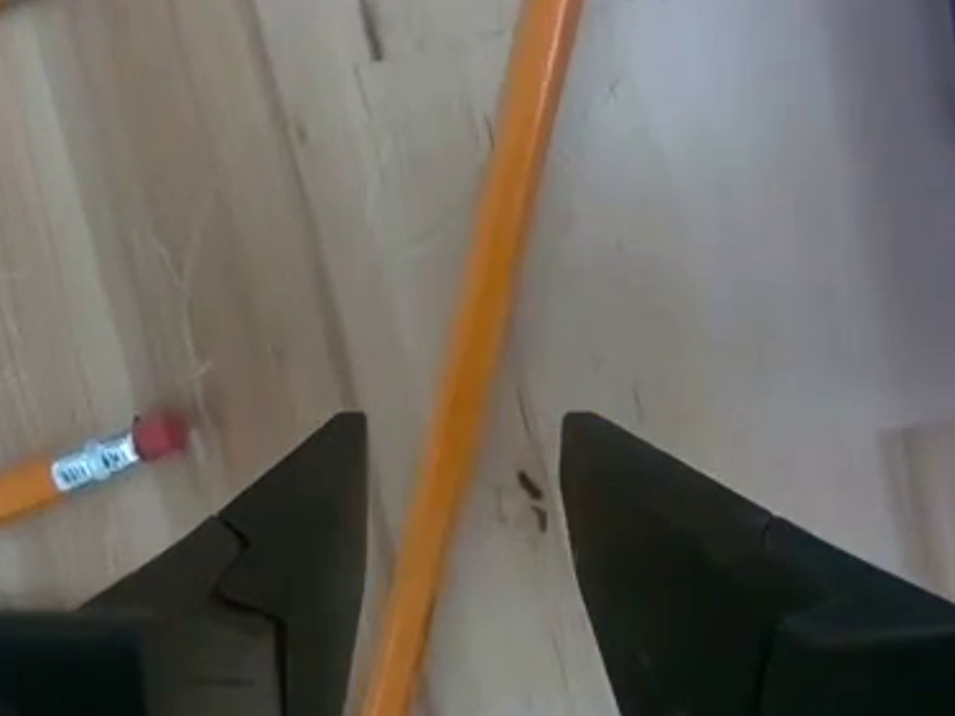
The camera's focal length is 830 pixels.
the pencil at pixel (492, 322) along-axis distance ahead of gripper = 0.018 m
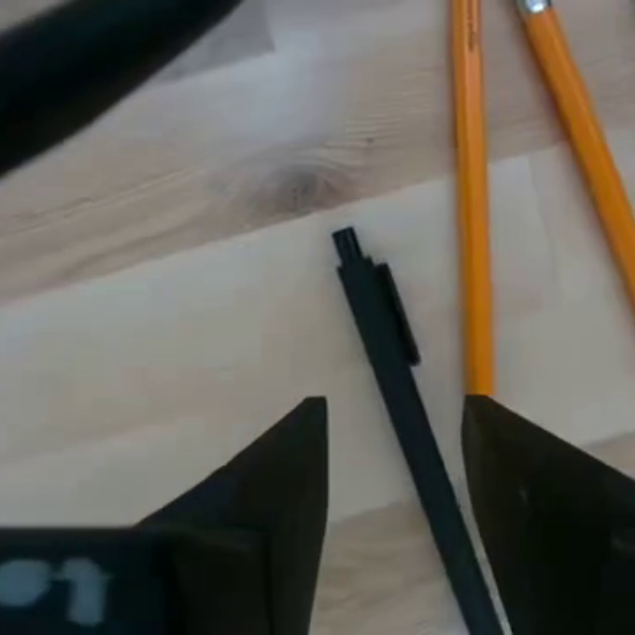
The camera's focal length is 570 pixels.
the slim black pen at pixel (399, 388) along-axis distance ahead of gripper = 0.050 m
